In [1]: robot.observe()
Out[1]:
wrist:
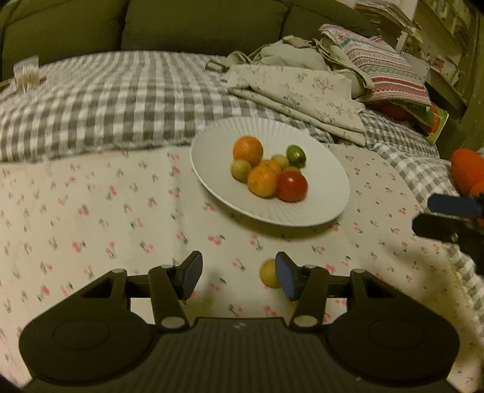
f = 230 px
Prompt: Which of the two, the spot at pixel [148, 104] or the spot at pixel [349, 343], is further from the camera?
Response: the spot at pixel [148, 104]

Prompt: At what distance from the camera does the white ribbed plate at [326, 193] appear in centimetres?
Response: about 27.9 cm

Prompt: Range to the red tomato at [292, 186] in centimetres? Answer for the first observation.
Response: about 25.4 cm

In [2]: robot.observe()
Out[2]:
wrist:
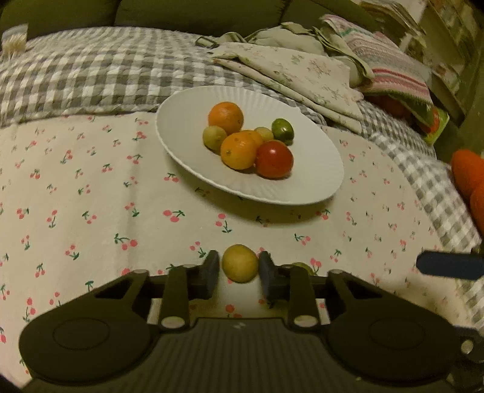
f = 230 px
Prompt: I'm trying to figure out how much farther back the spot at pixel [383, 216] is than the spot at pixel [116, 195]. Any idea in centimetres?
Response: about 8.4 cm

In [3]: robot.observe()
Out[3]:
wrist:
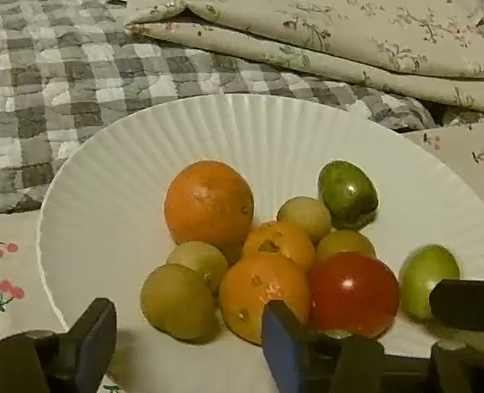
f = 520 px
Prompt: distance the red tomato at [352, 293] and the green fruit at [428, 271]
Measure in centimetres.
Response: about 3.6 cm

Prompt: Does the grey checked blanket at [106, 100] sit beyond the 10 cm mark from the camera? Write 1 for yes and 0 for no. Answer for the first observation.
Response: 1

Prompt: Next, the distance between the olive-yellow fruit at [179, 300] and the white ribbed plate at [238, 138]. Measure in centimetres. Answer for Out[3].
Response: about 12.4 cm

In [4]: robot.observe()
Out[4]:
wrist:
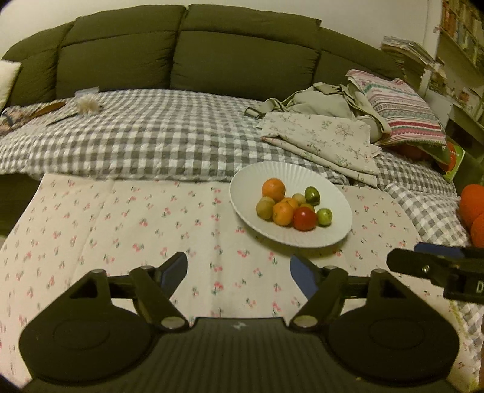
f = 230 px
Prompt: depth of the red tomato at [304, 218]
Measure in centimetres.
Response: about 33.0 cm

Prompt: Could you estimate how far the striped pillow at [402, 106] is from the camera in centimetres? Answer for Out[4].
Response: about 53.6 cm

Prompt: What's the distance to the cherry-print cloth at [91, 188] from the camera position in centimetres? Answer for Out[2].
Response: about 17.0 cm

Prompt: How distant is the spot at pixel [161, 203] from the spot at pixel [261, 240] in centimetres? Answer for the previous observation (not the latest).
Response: about 5.4 cm

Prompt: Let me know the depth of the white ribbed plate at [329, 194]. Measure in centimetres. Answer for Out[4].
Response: about 39.9 cm

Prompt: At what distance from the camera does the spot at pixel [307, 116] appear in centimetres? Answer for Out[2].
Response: about 31.7 cm

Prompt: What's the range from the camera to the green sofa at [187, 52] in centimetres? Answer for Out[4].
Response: about 72.7 cm

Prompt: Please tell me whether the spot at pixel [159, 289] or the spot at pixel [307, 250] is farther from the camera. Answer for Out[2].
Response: the spot at pixel [307, 250]

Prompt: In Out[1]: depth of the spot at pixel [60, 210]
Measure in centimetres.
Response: about 20.8 cm

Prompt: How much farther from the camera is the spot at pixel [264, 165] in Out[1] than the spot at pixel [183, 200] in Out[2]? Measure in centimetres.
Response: 6.8 cm

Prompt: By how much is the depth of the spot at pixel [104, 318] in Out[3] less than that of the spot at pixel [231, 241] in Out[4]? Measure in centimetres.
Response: 19.4 cm

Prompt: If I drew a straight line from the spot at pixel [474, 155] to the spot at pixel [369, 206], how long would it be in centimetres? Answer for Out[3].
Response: about 12.3 cm

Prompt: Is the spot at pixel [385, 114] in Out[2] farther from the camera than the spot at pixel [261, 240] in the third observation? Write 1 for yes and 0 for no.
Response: 1

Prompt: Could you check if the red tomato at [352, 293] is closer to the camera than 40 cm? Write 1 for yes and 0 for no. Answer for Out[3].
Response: 1

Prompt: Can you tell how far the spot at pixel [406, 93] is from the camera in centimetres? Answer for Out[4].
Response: about 57.2 cm

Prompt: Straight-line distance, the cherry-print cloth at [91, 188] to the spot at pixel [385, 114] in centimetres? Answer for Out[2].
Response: about 66.1 cm

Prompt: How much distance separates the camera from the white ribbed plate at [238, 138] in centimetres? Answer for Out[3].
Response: about 28.6 cm

